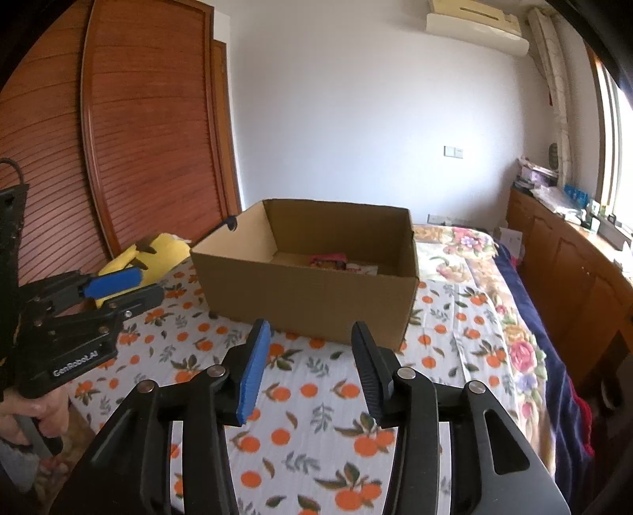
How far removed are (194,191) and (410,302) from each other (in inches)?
43.16

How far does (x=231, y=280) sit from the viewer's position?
1.044 feet

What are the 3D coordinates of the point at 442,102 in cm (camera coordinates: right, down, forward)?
(102.7, -123.9, 138.8)

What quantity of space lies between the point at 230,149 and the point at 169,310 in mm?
1966

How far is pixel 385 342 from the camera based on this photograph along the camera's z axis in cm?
29.7

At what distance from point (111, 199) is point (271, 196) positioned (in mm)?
1726

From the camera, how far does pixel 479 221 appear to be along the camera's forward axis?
1.754 m

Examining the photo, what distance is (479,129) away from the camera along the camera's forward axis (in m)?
1.374

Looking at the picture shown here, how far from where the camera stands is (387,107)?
155.9cm

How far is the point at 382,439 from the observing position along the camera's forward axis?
20.0 centimetres

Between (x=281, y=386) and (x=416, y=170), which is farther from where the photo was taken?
(x=416, y=170)

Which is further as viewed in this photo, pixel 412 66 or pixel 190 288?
pixel 412 66

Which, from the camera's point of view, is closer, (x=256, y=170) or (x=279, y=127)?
(x=279, y=127)

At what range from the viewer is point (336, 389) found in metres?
0.262

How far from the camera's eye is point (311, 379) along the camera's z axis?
27.7 cm

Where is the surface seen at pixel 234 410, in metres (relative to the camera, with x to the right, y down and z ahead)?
(-0.024, 0.046, 0.063)

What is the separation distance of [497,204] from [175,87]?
7.886 feet
